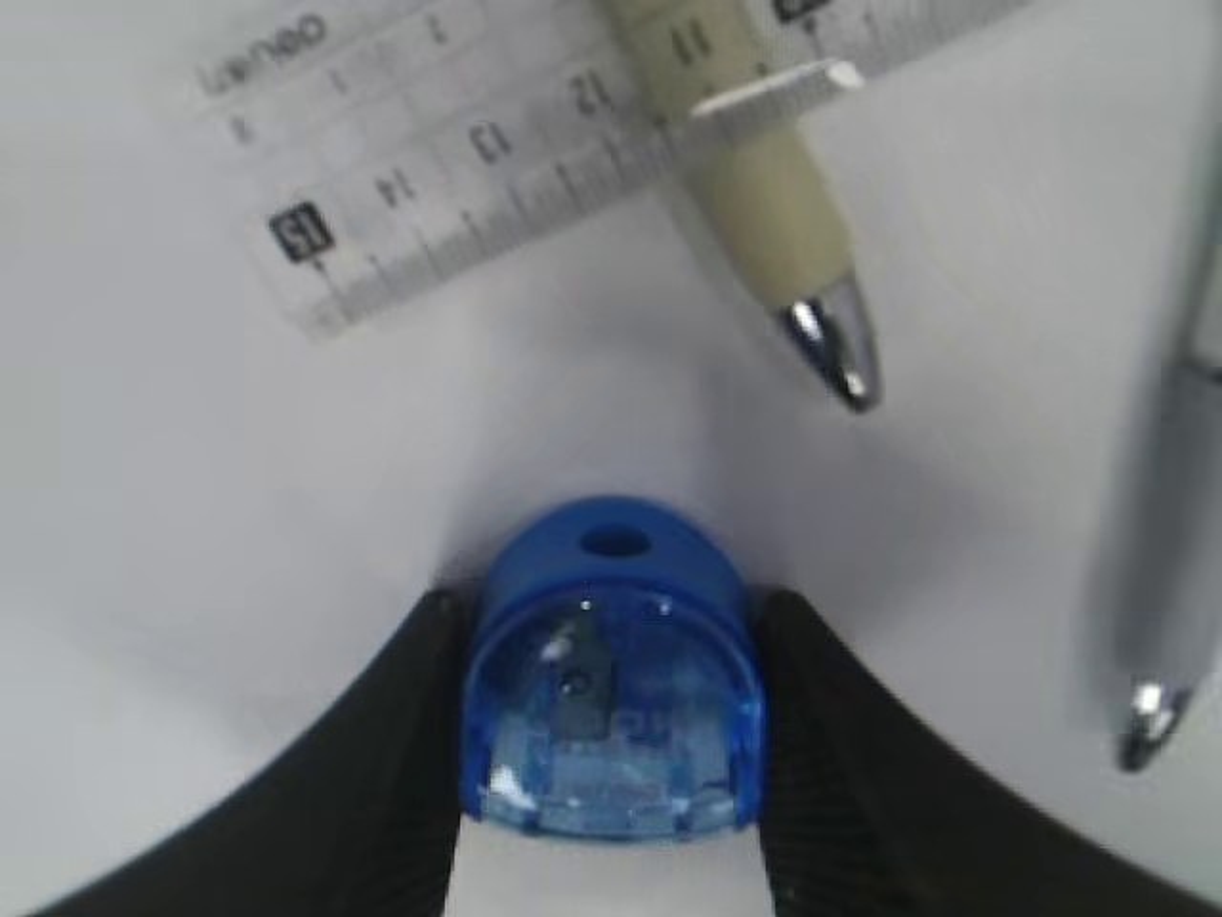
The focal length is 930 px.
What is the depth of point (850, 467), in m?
0.113
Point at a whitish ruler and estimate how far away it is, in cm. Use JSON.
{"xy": [480, 182], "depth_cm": 8.9}
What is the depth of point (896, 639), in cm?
12.3
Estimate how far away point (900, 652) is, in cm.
12.4
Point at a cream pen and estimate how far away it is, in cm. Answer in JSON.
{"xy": [764, 191], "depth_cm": 9.1}
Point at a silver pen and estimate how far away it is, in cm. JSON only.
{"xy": [1175, 518], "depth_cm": 10.8}
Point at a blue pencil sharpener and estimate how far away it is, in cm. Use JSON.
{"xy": [611, 669], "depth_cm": 10.2}
